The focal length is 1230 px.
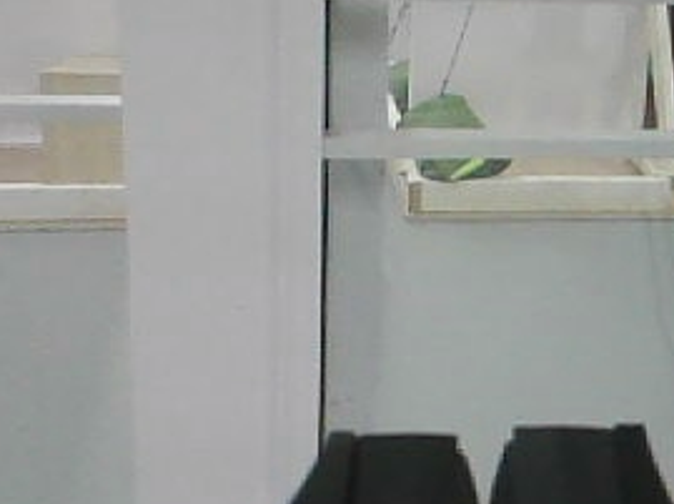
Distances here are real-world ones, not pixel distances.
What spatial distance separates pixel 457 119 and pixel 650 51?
0.085m

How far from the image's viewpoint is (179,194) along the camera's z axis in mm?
496

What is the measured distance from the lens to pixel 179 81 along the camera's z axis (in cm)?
47.9

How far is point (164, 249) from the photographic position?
0.505 m

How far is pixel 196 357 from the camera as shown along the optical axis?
525 mm

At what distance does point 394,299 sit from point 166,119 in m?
0.128

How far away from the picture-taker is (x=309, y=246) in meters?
0.504

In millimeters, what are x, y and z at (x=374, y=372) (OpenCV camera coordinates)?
(17, 52, 540)

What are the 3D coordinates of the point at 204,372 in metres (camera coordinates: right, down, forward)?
(-0.054, 0.050, 0.527)

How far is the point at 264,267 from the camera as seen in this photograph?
0.507 metres

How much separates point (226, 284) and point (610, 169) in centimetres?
16.8

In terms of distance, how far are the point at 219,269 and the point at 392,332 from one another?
0.085 m

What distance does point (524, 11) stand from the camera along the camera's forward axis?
1.615 ft

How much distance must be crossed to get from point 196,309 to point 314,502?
0.417 m

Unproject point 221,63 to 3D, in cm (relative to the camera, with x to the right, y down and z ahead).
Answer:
(-4.3, -7.1, 47.6)

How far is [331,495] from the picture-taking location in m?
0.103

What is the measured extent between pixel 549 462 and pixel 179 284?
1.366ft

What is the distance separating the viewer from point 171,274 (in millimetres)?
510
